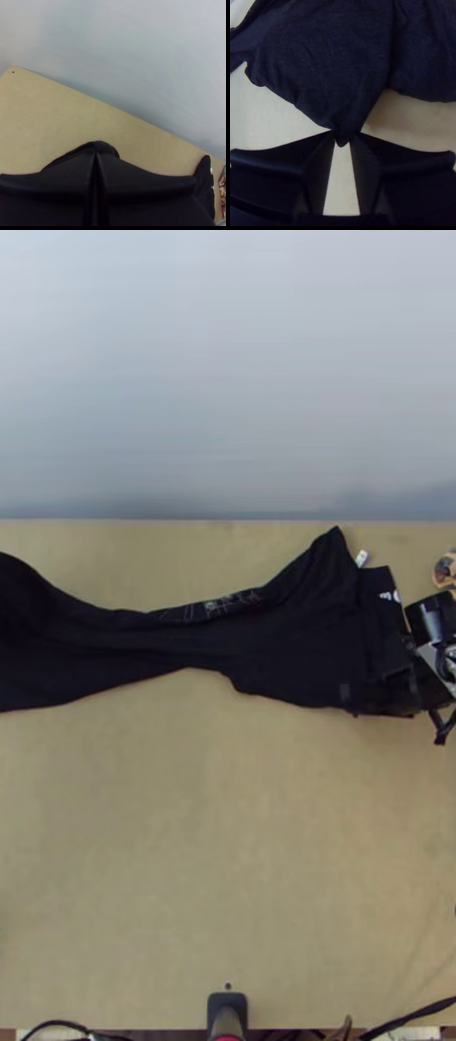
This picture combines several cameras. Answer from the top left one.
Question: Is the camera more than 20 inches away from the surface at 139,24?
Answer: No

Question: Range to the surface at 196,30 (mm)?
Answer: Roughly 239 millimeters

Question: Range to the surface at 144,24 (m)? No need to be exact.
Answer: Roughly 0.26 meters

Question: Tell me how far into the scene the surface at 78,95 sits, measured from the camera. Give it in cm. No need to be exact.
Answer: Roughly 41 centimeters

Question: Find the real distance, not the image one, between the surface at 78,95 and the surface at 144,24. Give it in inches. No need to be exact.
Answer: Roughly 10 inches

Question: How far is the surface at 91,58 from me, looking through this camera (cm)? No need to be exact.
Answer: Roughly 34 centimeters

